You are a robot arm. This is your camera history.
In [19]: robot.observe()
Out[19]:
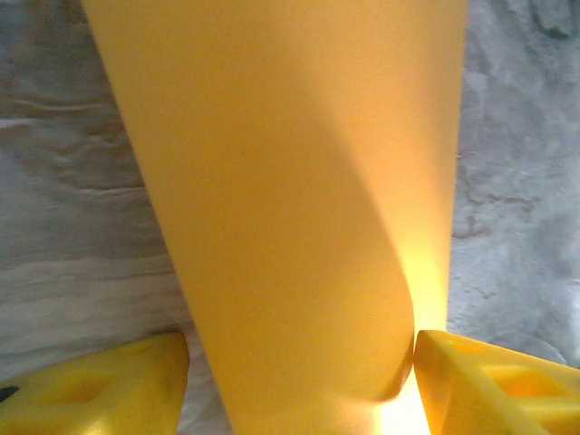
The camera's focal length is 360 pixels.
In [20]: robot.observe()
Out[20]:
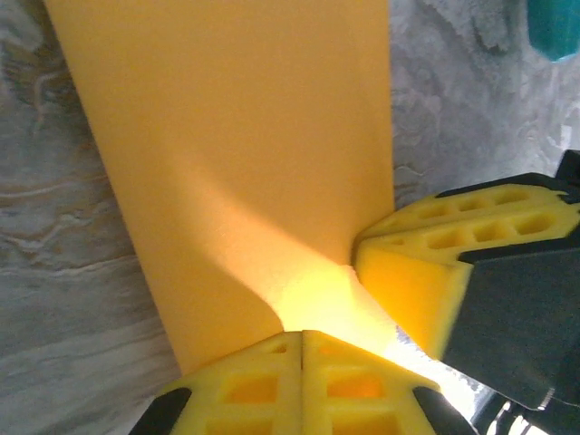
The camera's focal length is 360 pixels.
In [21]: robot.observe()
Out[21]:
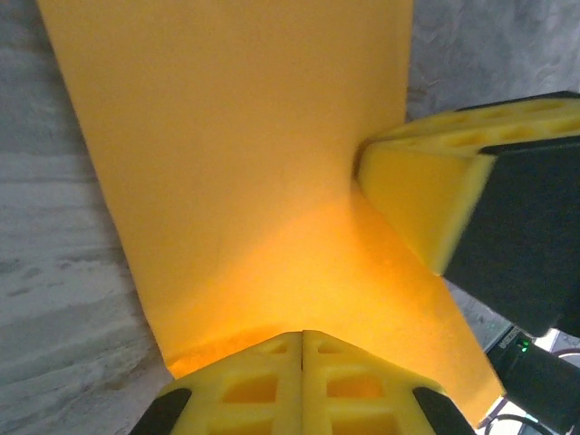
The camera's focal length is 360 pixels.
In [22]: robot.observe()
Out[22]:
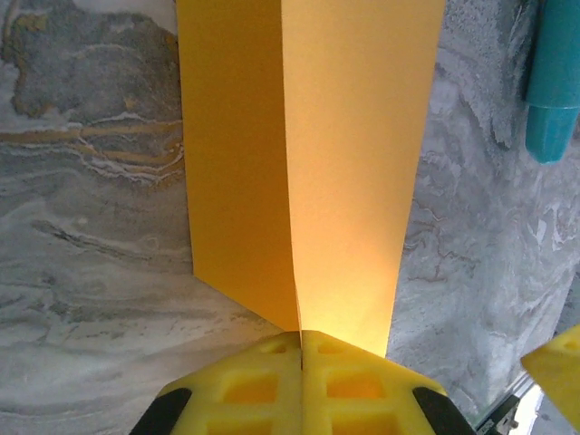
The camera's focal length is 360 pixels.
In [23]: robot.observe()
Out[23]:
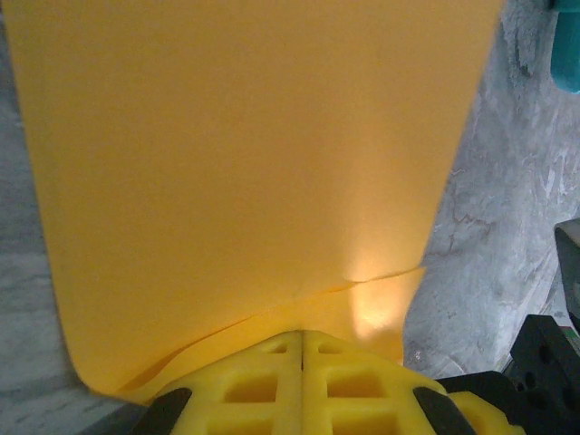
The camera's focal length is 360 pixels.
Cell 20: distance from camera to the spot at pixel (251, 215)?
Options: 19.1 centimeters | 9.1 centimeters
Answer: 9.1 centimeters
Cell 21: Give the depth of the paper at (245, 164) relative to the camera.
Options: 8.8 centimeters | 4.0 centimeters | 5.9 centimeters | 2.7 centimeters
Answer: 8.8 centimeters
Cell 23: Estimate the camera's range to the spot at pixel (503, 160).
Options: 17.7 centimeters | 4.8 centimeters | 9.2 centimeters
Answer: 17.7 centimeters
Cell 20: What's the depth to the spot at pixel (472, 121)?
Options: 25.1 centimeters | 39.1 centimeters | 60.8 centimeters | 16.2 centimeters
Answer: 16.2 centimeters
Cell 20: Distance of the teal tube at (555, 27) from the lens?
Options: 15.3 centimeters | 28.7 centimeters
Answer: 15.3 centimeters
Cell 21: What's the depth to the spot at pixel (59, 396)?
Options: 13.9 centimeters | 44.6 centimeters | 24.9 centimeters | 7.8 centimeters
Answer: 7.8 centimeters
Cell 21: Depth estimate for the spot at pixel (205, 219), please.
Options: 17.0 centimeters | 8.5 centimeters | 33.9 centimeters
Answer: 8.5 centimeters
